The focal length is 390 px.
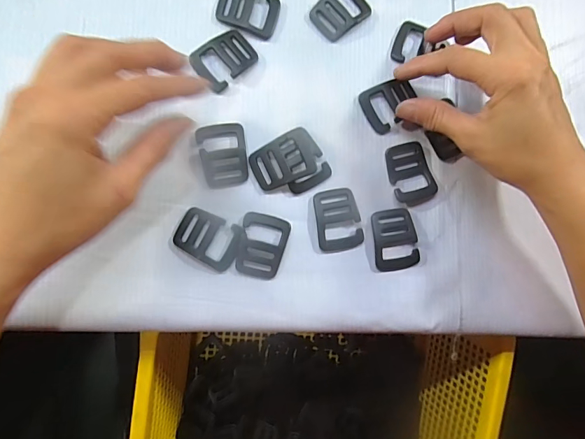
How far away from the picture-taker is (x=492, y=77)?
0.236m

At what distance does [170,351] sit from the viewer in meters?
0.338

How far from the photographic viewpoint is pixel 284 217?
0.905 ft

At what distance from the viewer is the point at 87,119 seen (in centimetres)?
17.6

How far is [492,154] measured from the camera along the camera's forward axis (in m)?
0.245

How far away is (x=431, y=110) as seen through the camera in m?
0.266

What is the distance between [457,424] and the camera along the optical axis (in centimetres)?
37.4

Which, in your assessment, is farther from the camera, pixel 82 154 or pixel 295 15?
pixel 295 15

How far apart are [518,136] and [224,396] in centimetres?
34.7

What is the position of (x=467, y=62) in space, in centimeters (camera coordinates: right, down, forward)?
(11.0, -9.9, 24.5)

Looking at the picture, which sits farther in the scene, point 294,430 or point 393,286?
point 294,430

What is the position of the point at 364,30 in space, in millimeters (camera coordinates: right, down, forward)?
(54, -143, 296)

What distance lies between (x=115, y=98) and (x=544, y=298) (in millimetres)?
321

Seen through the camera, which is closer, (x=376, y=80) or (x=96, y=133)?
(x=96, y=133)

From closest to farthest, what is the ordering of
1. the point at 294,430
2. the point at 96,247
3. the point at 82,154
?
the point at 82,154, the point at 96,247, the point at 294,430

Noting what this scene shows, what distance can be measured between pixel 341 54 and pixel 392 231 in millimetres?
137

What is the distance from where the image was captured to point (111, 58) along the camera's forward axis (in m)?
0.191

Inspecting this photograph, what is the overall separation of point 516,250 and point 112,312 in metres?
0.295

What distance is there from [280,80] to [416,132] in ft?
0.356

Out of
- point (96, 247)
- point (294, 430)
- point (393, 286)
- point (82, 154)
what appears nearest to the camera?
point (82, 154)

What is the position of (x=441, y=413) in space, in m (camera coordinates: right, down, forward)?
(0.150, 0.196, 0.395)

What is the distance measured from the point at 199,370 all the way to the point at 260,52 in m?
0.310

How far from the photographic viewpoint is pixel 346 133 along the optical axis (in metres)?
0.287
